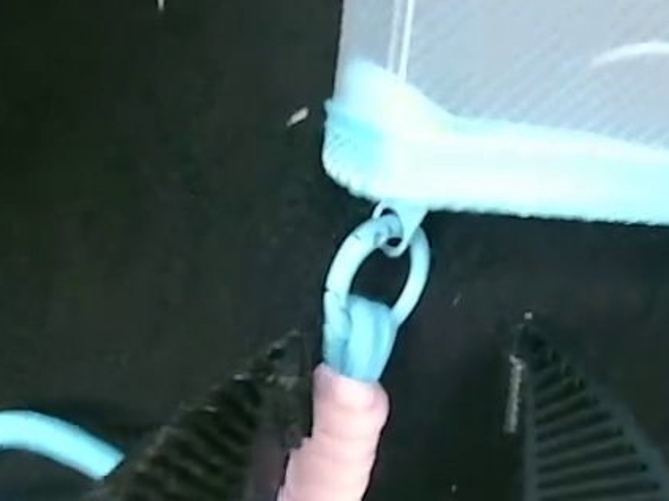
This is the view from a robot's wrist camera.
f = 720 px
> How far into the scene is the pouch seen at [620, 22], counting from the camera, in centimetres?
Approximately 11.7 cm.
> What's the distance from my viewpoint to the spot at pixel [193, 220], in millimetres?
131 mm.
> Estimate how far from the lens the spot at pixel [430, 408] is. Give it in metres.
That's 0.143 m.
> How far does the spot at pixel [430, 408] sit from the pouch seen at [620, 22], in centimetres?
~7.9 cm
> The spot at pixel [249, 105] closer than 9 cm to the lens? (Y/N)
N.
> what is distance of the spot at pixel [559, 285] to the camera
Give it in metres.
Looks like 0.133 m.
